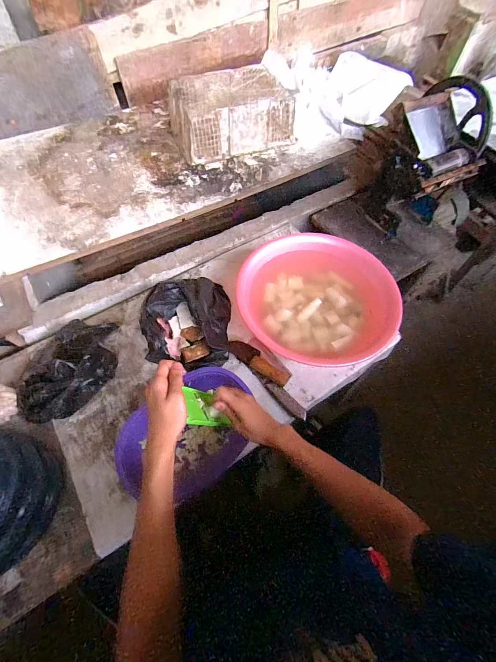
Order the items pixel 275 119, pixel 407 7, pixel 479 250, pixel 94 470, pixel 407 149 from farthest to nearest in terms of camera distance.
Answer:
pixel 407 7 → pixel 479 250 → pixel 275 119 → pixel 407 149 → pixel 94 470

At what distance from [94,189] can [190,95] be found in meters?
0.553

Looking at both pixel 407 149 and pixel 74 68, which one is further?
pixel 74 68

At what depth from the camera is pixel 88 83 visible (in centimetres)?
118.2

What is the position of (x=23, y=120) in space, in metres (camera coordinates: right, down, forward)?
(-0.902, -0.842, 1.157)

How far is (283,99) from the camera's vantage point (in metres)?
1.063

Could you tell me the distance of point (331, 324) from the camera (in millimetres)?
766

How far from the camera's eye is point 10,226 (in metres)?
0.910

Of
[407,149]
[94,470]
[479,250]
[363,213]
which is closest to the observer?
[94,470]

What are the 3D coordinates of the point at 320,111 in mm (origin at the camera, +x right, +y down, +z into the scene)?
(403, -1213, 1594)

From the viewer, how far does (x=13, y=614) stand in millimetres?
526

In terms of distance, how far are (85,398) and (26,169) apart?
94.9 cm

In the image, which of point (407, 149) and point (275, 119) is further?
point (275, 119)

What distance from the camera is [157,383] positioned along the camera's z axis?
444mm

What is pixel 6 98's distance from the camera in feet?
3.552

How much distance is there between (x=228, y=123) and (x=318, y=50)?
3.763 ft

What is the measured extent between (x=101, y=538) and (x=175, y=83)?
4.839 feet

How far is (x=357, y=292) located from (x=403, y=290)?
0.656 meters

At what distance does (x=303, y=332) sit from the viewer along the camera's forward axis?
752 mm

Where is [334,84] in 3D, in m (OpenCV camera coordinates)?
(0.476, -1.353, 1.587)

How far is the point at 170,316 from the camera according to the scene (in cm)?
72.1

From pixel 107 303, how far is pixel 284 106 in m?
0.971

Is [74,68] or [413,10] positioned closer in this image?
[74,68]
